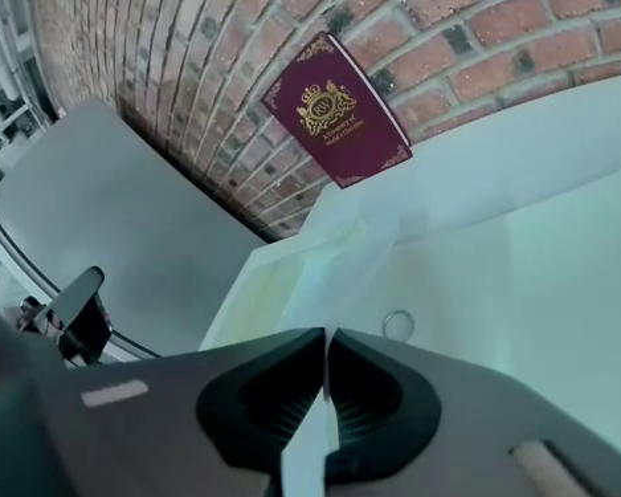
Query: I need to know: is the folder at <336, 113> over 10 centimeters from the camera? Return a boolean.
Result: true
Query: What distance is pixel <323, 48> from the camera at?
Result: 17.9 centimeters
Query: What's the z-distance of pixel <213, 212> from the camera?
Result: 61.5 centimeters
